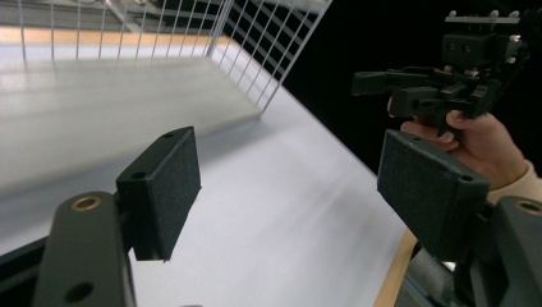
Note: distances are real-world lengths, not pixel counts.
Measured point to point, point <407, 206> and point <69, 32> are 45.4 cm apart.
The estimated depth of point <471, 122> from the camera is 27.8 cm.
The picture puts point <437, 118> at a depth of 29.5 cm.
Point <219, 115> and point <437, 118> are 27.2 cm apart.
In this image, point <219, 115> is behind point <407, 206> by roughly 30.3 cm.
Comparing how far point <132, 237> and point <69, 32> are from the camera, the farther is point <69, 32>.
